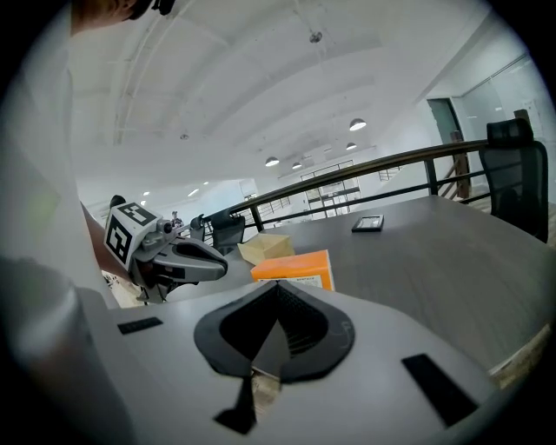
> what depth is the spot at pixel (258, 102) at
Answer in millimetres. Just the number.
2707
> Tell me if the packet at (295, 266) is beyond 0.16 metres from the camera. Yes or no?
Yes
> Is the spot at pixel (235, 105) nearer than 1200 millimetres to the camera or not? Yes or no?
No
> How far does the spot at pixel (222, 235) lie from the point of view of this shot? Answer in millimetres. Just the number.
1299
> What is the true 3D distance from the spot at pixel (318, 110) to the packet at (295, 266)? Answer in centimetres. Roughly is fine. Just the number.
458
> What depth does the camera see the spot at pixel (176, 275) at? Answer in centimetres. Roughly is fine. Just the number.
14
